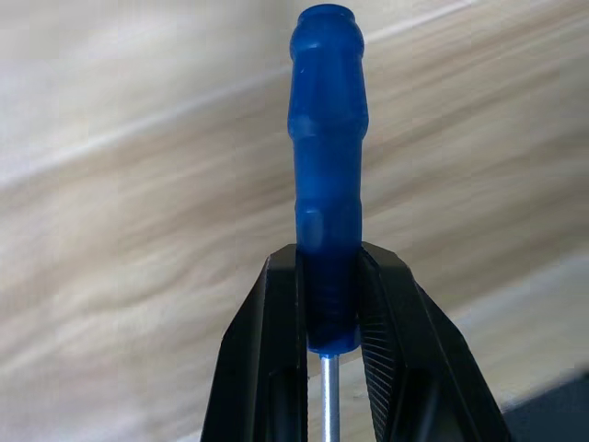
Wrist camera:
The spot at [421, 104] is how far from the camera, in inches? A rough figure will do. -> Somewhere near 7in.
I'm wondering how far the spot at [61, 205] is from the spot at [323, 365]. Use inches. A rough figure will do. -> Around 5in, point to point.
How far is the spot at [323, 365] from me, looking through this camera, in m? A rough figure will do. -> The camera is 0.10m from the spot at [323, 365].
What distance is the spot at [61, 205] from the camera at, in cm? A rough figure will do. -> I'd say 16cm.
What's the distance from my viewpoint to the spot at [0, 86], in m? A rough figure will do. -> 0.16m from the camera.
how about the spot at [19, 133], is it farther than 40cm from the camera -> No
